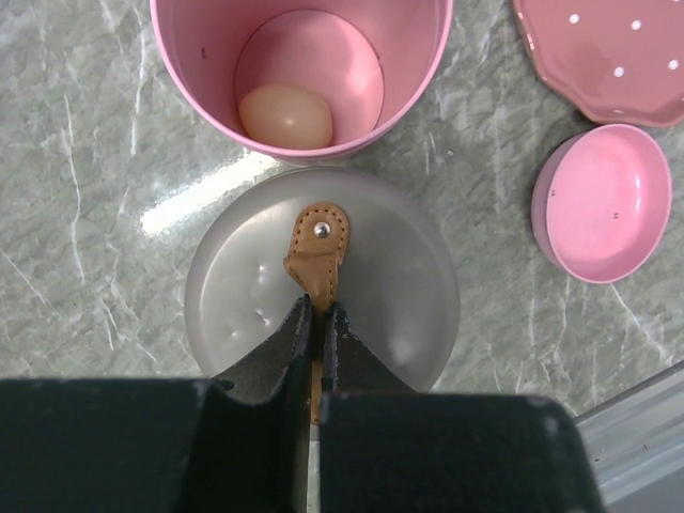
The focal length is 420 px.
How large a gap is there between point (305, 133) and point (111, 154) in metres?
0.146

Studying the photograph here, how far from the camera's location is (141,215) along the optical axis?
30.5cm

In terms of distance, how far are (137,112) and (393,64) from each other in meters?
0.180

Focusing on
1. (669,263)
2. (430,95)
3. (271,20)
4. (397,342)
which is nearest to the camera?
(397,342)

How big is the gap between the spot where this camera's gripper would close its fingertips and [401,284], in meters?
0.030

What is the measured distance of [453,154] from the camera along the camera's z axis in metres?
0.311

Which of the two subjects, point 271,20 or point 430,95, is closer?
point 271,20

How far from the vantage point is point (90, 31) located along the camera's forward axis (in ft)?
0.919

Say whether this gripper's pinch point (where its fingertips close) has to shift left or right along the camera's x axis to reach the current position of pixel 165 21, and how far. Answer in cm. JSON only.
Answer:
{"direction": "left", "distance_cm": 5.7}

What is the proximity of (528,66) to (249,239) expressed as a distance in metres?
0.263

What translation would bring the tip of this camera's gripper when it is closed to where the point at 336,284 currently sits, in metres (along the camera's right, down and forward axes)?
(0.004, -0.009, -0.009)

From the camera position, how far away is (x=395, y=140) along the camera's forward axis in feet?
1.005

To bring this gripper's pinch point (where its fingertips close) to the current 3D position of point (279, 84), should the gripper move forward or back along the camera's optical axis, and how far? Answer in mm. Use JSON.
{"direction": "forward", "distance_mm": 117}

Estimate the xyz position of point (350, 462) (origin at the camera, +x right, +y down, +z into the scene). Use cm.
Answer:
(0.1, 1.4, 2.9)

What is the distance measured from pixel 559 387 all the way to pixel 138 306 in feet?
1.151

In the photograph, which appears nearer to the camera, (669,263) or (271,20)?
(271,20)

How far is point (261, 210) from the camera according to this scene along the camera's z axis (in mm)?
153

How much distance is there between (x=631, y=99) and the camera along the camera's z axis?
302 mm

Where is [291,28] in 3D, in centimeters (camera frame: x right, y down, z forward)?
(-3.4, -15.7, 28.2)

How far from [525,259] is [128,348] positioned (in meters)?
0.319

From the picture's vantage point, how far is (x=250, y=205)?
0.154 meters

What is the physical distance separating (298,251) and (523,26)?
0.250 m

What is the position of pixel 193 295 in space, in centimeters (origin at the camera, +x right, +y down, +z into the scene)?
(-5.5, 1.4, 15.7)

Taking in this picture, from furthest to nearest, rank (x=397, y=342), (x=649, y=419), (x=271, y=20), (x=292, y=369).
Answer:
(x=649, y=419) → (x=271, y=20) → (x=397, y=342) → (x=292, y=369)

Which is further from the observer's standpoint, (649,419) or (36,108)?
(649,419)

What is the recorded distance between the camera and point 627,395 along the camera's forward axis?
36.0cm

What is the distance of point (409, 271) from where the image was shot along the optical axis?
15.4 centimetres
